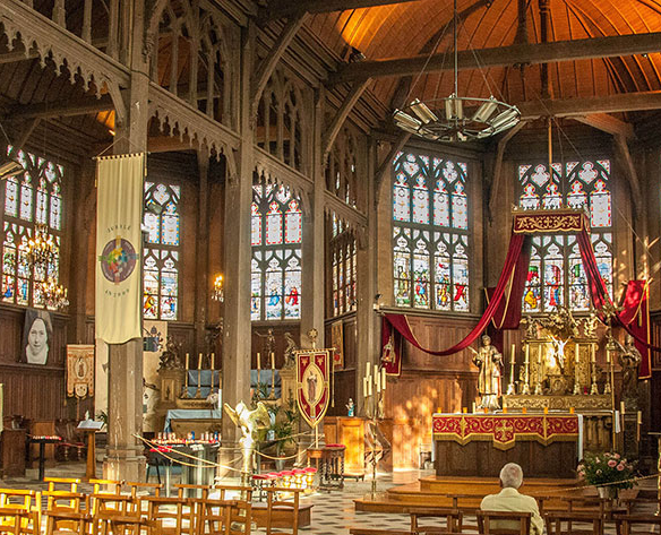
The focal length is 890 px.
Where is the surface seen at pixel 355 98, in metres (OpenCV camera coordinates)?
(0.58, -3.80, 20.39)

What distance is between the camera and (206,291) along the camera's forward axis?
1049 inches

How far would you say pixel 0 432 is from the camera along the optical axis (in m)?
18.9

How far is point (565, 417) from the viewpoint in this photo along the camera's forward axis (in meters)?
15.3

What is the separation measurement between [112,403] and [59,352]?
34.9 ft

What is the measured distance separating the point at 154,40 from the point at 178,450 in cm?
658

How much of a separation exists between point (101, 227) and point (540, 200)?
16072mm

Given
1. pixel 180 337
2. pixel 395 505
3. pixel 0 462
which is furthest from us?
pixel 180 337

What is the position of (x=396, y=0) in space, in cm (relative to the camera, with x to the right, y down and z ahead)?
(123, -493, 1673)

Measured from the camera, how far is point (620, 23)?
75.1 feet

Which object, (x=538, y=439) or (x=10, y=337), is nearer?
(x=538, y=439)

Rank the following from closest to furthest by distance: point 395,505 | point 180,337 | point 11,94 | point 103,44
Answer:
point 395,505, point 103,44, point 11,94, point 180,337

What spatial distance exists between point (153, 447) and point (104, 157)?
171 inches

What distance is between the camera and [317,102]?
20.4 m

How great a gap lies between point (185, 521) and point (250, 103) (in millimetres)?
7980

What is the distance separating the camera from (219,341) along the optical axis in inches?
1030

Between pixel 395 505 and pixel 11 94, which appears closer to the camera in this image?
pixel 395 505

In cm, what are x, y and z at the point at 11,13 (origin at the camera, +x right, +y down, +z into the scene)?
(-398, -318, 1156)

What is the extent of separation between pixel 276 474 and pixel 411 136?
11568mm

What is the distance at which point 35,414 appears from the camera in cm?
2244

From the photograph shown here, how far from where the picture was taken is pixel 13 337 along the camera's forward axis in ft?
72.7

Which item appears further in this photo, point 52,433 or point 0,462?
point 52,433

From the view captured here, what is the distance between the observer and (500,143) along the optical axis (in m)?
25.4
